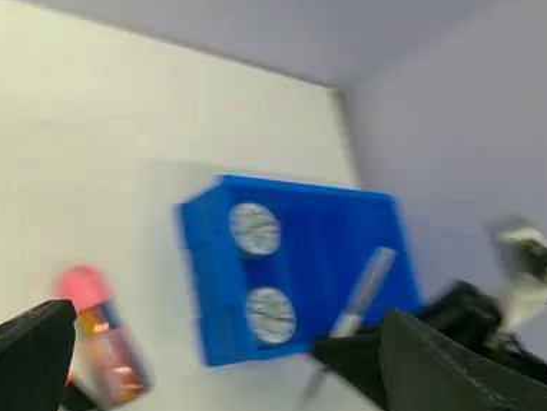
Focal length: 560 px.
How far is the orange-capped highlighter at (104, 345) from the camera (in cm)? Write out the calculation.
True size ≈ 13.0 cm
Edge pixels: (71, 267), (128, 401)
Size in the image = √((128 - 71)² + (401 - 267)²) = 146 px
Distance = focal length · true size / size in the image = 560 · 13.0 / 146 = 49.9 cm
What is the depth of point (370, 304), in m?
0.83
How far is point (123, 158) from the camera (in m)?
0.62
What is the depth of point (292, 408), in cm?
68.5
